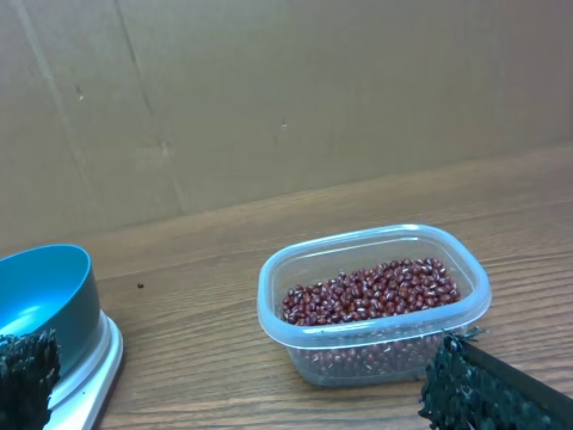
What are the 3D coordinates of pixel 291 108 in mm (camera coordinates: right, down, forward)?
(7, -157, 572)

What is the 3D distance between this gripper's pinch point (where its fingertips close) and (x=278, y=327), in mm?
170

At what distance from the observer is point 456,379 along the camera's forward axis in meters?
0.088

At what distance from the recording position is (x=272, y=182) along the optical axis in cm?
61.9

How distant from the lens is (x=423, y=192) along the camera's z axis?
1.798 ft

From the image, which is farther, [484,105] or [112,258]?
[484,105]

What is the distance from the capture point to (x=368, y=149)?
0.606 meters

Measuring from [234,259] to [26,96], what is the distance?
0.404 m

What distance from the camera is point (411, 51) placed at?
1.796ft

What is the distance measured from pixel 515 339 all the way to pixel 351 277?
127mm

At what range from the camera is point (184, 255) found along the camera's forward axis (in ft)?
1.696

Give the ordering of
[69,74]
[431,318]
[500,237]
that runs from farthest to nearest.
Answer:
[69,74] > [500,237] > [431,318]

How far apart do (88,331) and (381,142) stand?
47.3 cm

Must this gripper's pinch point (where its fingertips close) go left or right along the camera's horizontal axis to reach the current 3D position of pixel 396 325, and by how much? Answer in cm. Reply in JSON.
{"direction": "right", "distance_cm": 7.8}

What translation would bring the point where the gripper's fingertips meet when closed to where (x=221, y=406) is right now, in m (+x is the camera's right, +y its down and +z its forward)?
(-0.041, 0.114, 0.201)

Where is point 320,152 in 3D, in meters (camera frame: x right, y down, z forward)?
(0.051, -0.096, 0.603)

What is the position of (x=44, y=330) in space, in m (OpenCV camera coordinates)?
(-0.171, 0.082, 0.258)

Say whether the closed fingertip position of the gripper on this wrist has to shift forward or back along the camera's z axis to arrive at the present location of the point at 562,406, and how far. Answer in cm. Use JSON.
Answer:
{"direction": "back", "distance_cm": 2.8}

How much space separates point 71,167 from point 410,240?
526 millimetres

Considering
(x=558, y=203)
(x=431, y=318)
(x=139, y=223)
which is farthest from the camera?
(x=139, y=223)

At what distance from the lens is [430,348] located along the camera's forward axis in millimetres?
262

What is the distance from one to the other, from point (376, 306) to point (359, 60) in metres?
0.382

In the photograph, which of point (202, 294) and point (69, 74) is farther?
point (69, 74)

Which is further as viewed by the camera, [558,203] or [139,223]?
[139,223]

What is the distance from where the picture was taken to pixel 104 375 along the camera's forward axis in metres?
0.314

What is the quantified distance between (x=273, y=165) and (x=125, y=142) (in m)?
0.233

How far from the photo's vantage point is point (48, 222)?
0.630 m
